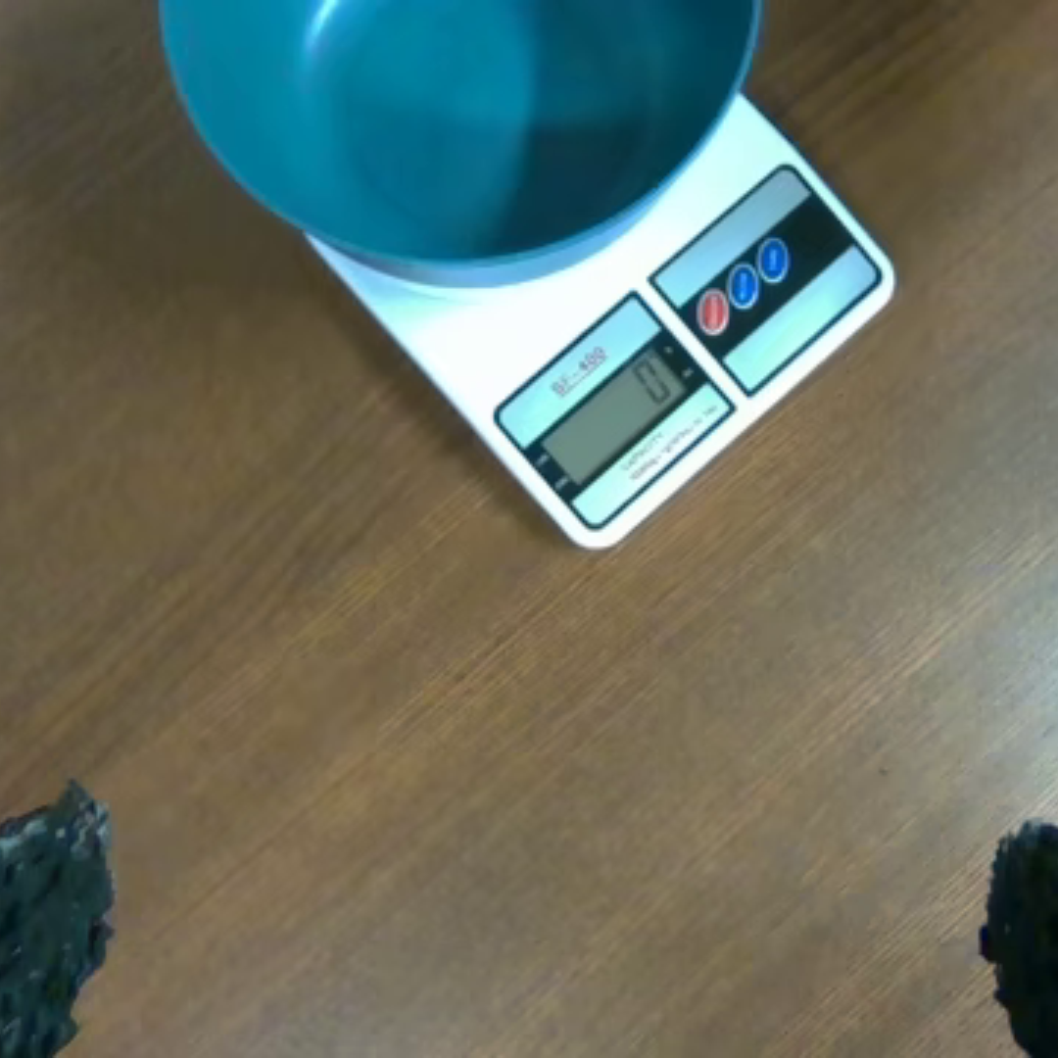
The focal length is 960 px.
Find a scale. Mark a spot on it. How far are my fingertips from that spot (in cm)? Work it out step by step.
Where the fingertips would meet: pixel (556, 868), depth ~ 9.5 cm
Scale: pixel (612, 365), depth ~ 33.5 cm
Ahead = object depth - fingertip depth = 33.5 - 9.5 = 24.0 cm
Right of the fingertips ~ 1.7 cm
Down from the fingertips ~ -9.1 cm
Distance = sqrt(ahead**2 + right**2 + down**2) = sqrt(24.0**2 + 1.7**2 + (-9.1)**2) = 25.7 cm
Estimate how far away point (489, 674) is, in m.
0.34
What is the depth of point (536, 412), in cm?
33.3
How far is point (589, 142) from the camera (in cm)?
32.4
